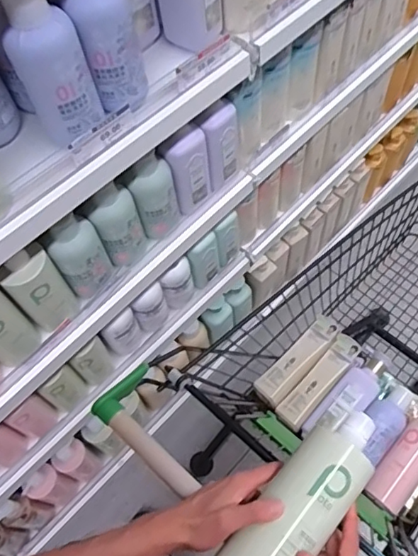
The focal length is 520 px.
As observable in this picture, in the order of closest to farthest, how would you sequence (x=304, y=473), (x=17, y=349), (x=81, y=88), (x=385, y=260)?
(x=304, y=473) < (x=81, y=88) < (x=17, y=349) < (x=385, y=260)

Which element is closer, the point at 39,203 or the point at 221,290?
the point at 39,203

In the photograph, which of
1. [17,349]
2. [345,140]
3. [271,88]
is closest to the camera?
[17,349]

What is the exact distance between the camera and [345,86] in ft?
3.727

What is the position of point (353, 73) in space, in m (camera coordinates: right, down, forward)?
(0.321, -0.456, 1.134)

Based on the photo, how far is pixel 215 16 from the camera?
2.455 ft

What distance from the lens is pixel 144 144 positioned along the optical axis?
72.1 cm

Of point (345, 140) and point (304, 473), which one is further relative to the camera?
point (345, 140)

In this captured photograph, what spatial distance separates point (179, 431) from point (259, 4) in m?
1.195

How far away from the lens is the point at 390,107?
1488mm

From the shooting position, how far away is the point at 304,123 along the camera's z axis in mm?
1092

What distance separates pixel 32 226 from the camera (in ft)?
2.173

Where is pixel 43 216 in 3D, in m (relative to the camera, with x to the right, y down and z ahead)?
(-0.207, -0.078, 0.668)

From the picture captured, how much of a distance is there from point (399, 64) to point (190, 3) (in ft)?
2.728

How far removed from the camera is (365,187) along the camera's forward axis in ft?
5.145

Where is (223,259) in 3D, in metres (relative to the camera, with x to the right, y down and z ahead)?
(0.037, -0.044, 1.251)

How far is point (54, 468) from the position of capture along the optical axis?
119.9 centimetres

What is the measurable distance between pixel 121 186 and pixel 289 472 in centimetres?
50.8

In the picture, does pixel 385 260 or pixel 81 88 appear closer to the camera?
pixel 81 88

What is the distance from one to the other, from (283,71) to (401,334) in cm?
64.5

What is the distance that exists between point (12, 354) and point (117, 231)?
253 millimetres

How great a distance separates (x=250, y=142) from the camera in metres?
1.005

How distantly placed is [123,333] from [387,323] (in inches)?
23.99
